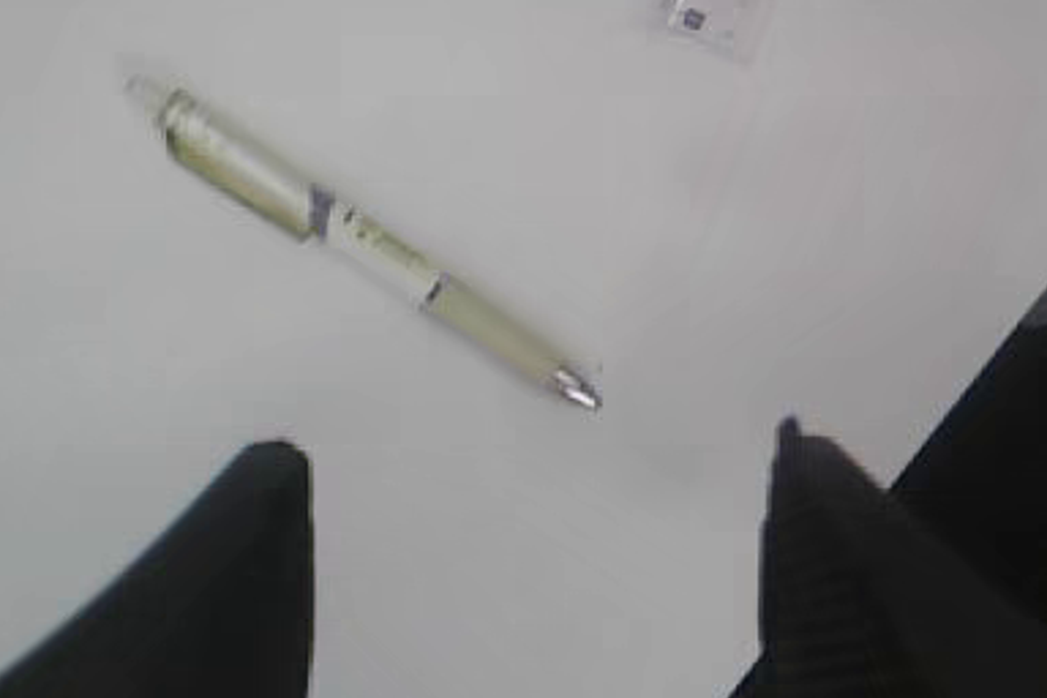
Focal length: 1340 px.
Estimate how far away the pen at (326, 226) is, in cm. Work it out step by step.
Real span ~ 14.7 cm
Edge pixels: (128, 88), (587, 408)
Apparent span = sqrt((587 - 128)**2 + (408 - 88)**2) = 560 px
Depth = focal length * real span / apparent span = 1340 * 14.7 / 560 = 35.2 cm
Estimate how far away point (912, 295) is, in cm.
37.6
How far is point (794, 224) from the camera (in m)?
0.372
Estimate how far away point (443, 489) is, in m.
0.357
